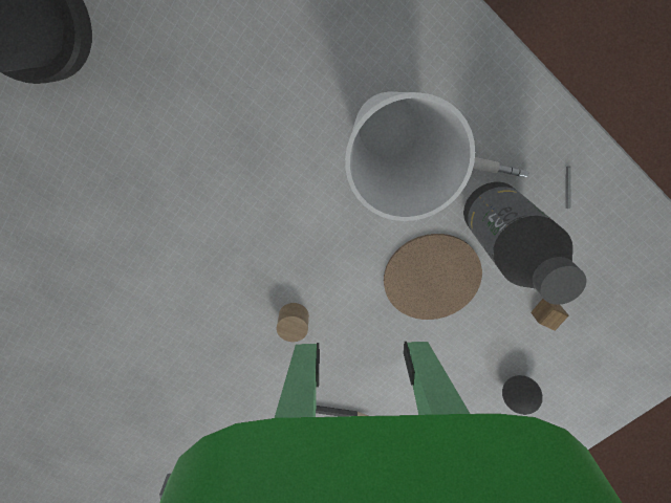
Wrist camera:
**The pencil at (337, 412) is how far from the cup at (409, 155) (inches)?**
approx. 12.7 inches

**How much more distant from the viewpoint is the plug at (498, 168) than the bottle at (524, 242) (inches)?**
approx. 2.9 inches

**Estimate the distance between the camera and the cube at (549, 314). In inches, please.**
approx. 17.3 inches

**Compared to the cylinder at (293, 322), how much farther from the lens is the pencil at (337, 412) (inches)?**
approx. 3.2 inches

